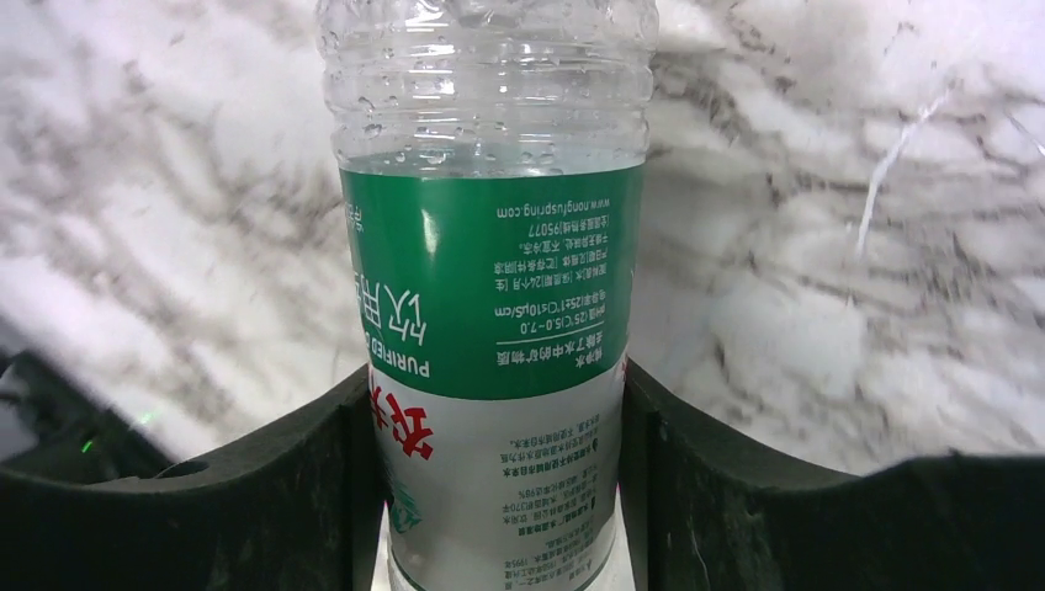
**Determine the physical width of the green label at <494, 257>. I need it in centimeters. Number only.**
4.7

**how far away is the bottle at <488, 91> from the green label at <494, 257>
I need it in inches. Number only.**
0.9

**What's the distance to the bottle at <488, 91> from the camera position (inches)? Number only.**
2.8

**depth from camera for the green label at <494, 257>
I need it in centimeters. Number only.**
7.8

